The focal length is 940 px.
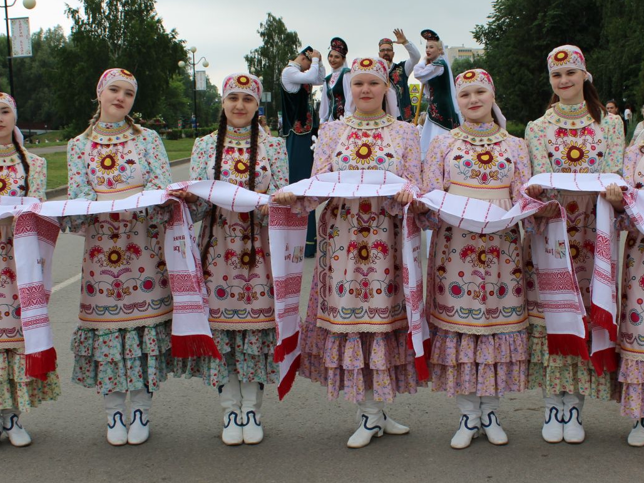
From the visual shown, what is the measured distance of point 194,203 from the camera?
5.14m

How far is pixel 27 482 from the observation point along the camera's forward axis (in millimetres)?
4789

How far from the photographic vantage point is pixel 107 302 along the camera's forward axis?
203 inches

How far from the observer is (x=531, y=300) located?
5104 millimetres

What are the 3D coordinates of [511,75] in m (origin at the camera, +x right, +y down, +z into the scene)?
(10.67, -9.37, 52.61)

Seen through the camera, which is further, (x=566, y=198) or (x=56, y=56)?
(x=56, y=56)

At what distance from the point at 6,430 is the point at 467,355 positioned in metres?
2.66

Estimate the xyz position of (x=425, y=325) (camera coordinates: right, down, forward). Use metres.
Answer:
(0.56, 0.45, 5.00)

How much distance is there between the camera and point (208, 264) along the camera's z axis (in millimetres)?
5273

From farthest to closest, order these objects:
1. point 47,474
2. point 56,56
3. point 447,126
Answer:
point 56,56
point 447,126
point 47,474

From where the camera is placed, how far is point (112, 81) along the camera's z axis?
5.23m

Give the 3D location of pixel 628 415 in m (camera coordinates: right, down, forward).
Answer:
(1.61, 0.91, 4.81)

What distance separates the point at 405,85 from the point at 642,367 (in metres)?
6.13

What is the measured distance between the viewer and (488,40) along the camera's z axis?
59.8 metres

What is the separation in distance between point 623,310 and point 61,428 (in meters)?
3.33

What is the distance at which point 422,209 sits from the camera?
4.82 m

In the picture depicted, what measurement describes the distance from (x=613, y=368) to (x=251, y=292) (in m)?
2.01

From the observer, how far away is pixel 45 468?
4.98 metres

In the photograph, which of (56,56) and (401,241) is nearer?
(401,241)

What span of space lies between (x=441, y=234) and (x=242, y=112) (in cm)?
129

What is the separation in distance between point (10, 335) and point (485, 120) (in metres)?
2.79

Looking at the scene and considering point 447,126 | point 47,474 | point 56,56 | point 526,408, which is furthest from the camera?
point 56,56

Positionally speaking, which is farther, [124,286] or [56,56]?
[56,56]
